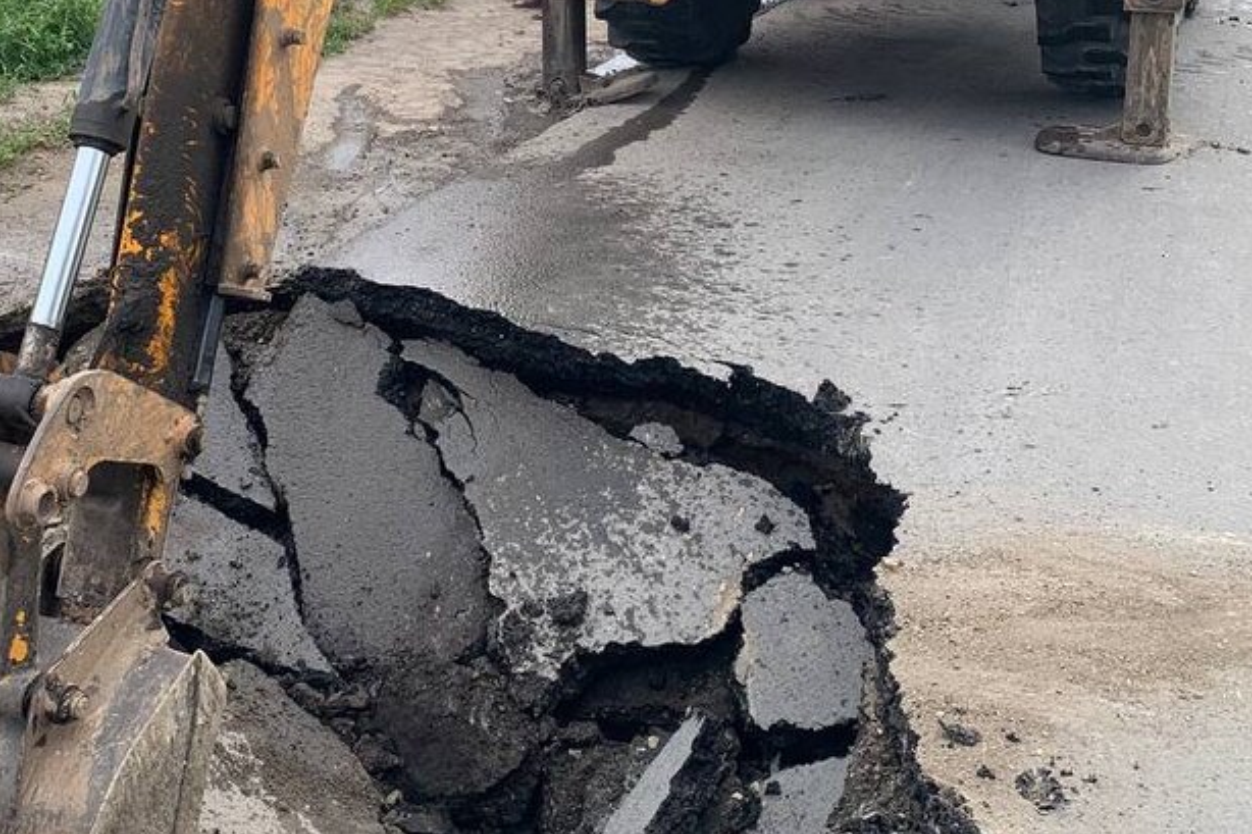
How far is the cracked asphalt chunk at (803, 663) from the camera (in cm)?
360.5
